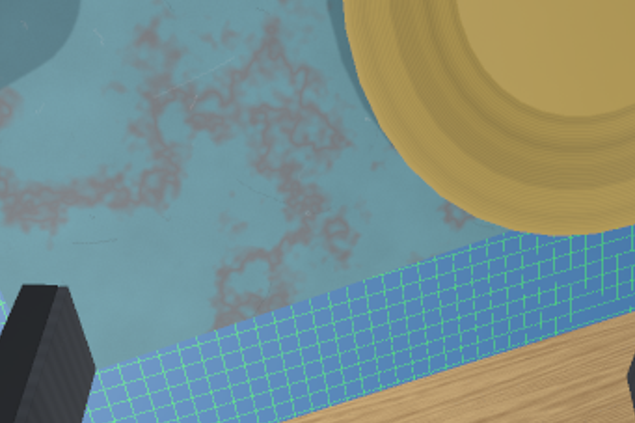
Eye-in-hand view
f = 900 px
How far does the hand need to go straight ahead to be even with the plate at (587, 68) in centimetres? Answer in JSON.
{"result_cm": 26.5}
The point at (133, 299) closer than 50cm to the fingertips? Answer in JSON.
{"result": true}
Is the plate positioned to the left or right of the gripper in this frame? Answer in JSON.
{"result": "right"}
